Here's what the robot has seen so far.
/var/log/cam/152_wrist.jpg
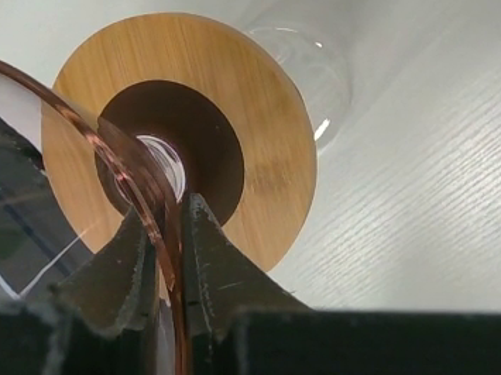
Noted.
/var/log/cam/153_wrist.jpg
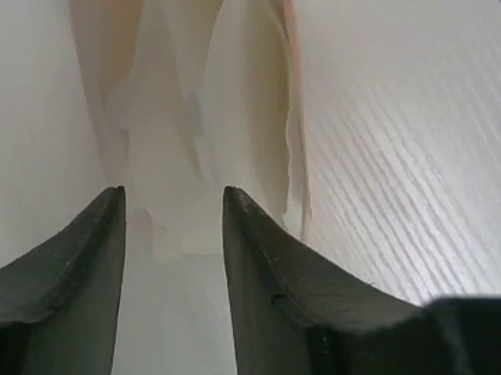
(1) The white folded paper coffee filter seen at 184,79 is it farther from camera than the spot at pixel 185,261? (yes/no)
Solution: No
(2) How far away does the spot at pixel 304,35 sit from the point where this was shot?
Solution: 25.6 cm
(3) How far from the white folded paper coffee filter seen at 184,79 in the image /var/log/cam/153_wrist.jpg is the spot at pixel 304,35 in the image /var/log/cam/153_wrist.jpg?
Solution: 11.6 cm
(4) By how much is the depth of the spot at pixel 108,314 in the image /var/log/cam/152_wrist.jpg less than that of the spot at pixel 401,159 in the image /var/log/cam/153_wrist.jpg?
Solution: 18.8 cm
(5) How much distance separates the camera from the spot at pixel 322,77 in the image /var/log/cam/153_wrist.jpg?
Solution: 25.7 cm
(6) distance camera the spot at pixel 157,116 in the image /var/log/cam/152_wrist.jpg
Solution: 21.2 cm
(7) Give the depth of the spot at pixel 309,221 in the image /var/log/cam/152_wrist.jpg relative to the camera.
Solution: 36.8 cm
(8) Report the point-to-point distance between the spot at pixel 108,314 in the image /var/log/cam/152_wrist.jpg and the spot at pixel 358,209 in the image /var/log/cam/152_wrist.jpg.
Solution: 29.6 cm
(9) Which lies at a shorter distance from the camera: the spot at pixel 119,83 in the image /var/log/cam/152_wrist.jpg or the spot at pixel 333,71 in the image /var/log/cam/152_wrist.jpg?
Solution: The spot at pixel 119,83 in the image /var/log/cam/152_wrist.jpg
